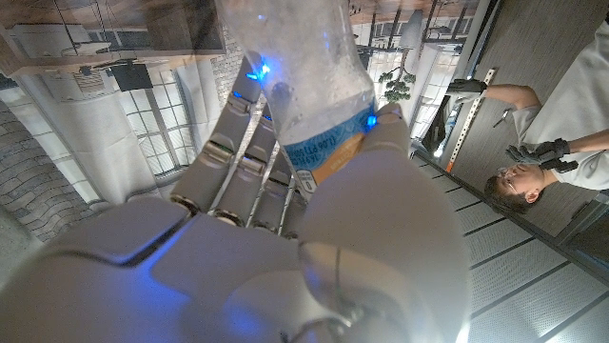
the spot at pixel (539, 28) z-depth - 1.3 meters
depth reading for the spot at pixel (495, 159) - 1.7 meters
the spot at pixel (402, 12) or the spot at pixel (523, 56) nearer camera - The spot at pixel (402, 12)
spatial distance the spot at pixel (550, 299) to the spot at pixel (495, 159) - 0.9 meters
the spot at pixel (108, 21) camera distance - 0.5 meters
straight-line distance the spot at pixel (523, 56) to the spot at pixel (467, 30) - 1.1 meters
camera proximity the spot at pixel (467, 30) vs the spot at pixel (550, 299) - The spot at pixel (467, 30)
